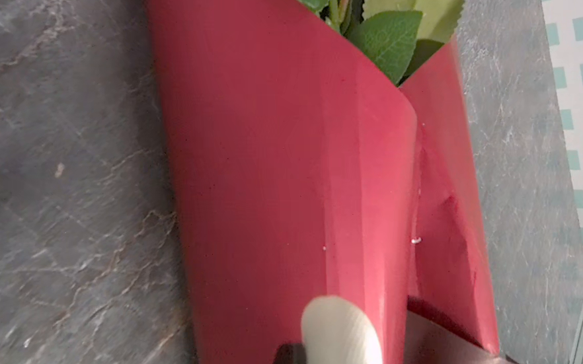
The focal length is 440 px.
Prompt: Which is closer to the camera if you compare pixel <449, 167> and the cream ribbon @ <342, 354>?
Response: The cream ribbon @ <342, 354>.

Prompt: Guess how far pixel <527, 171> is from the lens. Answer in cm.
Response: Approximately 47.0 centimetres.

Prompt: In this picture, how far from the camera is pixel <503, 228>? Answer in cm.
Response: Approximately 40.8 centimetres.

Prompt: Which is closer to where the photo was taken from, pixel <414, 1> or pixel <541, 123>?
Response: Pixel <414, 1>.

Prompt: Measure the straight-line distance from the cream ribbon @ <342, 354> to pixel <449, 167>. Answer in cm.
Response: Approximately 10.1 centimetres.

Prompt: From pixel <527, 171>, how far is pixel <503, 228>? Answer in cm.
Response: Approximately 9.9 centimetres.

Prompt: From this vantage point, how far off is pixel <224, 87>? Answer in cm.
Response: Approximately 12.5 centimetres.

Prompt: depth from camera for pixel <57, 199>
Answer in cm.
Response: Approximately 13.5 centimetres.

